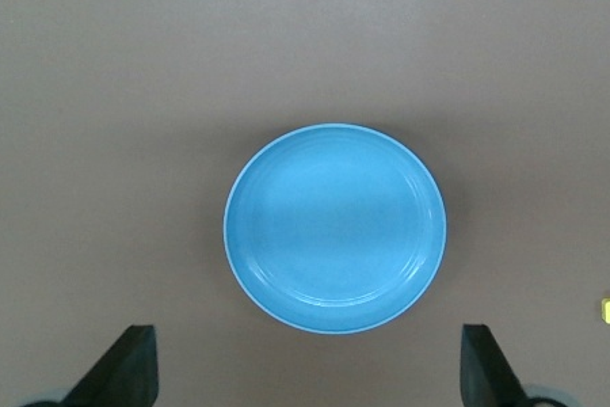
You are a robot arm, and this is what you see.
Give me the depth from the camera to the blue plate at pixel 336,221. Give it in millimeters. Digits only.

485

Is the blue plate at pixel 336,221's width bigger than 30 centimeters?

no

